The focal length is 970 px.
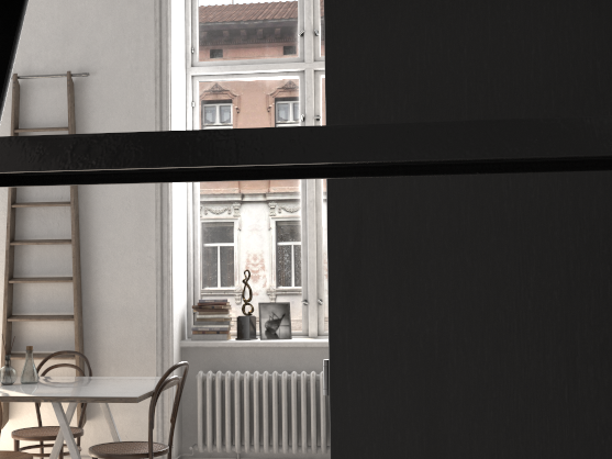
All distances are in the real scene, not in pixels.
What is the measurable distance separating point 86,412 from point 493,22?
225 inches

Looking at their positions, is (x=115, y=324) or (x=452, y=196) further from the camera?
(x=115, y=324)

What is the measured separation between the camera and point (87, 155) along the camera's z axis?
59cm

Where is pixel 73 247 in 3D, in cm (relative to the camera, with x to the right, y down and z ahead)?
(-155, 12, 641)

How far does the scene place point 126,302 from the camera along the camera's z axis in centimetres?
647

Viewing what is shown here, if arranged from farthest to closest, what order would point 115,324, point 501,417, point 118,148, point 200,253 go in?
point 200,253 → point 115,324 → point 501,417 → point 118,148

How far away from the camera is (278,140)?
0.58 metres

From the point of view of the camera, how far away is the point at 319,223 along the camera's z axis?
6.89 meters

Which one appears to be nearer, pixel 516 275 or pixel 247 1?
pixel 516 275

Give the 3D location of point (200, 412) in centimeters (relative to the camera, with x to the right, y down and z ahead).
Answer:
(-71, 122, 647)

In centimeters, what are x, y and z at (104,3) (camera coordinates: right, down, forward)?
(-138, -155, 660)

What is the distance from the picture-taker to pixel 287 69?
6.95 metres

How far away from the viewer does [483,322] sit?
45.8 inches

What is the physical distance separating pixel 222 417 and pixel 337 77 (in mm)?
5590

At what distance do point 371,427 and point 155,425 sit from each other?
17.9 feet

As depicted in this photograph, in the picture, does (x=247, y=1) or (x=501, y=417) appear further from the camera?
(x=247, y=1)

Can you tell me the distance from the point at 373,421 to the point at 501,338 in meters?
0.18

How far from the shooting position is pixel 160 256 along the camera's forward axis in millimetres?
6448

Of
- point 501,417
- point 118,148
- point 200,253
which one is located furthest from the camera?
point 200,253

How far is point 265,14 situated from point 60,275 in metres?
2.36

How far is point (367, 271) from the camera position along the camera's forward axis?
118 cm

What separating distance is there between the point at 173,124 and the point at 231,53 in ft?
2.73

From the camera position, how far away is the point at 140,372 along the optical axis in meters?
6.43
